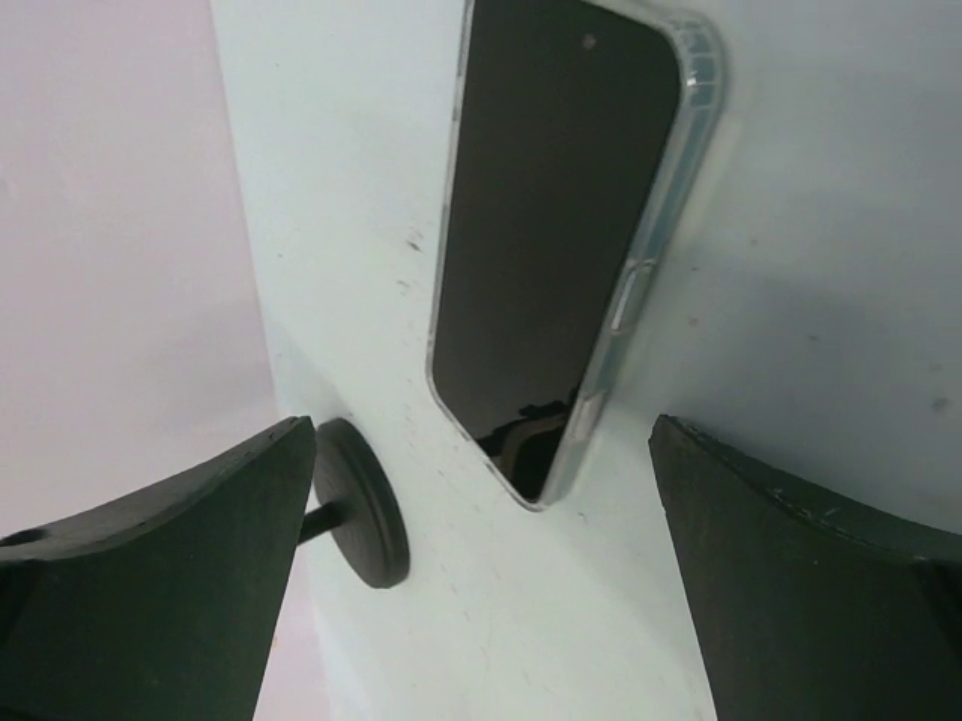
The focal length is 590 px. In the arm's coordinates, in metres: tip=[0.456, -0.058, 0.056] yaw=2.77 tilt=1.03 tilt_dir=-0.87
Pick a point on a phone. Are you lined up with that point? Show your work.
Phone: at (586, 108)
Spot straight below the gripper: (569, 399)
Gap right in the picture ≈ 0.002 m
Gap up in the picture ≈ 0.075 m
Picture right, in the arm's axes = (cos(yaw), sin(yaw)) = (cos(2.77), sin(2.77)) = (-0.932, 0.363)
Picture up, in the arm's axes = (-sin(yaw), cos(yaw)) = (-0.363, -0.932)
Move = gap right × picture right + gap up × picture up = 0.002 × (-0.932, 0.363) + 0.075 × (-0.363, -0.932) = (-0.029, -0.069) m
Goal = tip + move = (0.456, -0.058) + (-0.029, -0.069) = (0.427, -0.127) m
Distance to move = √((-0.029)² + (-0.069)²) = 0.075 m
Lined up (within 0.02 m)? 0.075 ≥ 0.02, so no
